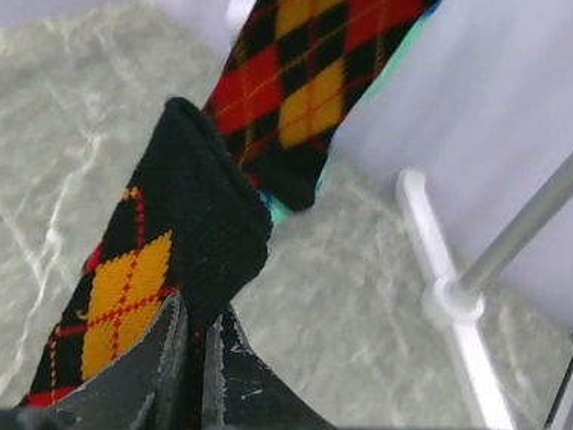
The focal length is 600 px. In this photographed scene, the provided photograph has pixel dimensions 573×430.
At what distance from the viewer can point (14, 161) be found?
0.537 metres

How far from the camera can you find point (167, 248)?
15.0 cm

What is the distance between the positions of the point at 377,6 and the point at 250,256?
13.8 cm

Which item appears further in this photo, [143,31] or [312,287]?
[143,31]

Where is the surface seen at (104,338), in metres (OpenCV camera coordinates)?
(-0.051, 0.035, 0.162)

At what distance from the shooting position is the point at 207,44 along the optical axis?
2.631 ft

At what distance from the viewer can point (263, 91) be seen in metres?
0.268

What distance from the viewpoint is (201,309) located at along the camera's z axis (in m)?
0.140

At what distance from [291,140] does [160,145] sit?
0.457ft

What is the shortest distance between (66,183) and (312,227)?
256 millimetres

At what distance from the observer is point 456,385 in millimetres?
571

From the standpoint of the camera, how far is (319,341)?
0.541 metres

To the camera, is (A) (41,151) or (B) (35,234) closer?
(B) (35,234)

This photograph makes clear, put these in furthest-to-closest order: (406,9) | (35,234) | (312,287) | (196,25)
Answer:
1. (196,25)
2. (312,287)
3. (35,234)
4. (406,9)

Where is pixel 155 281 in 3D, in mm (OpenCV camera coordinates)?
(-34, 17, 152)

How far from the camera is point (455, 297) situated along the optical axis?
60.8 cm

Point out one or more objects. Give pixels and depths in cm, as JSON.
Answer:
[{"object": "argyle sock", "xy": [152, 260], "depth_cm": 15.3}]

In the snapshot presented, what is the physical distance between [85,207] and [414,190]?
15.11 inches
